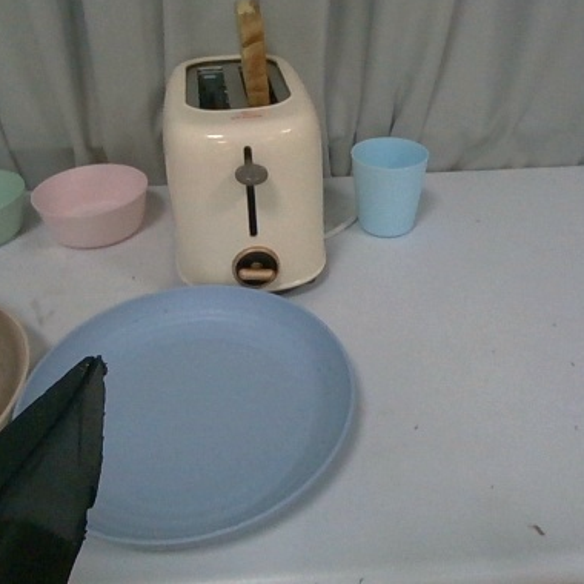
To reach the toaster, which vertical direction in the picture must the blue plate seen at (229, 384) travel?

up

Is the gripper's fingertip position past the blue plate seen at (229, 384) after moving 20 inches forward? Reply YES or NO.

YES

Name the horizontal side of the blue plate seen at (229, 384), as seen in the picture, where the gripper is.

right

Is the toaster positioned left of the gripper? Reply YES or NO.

YES

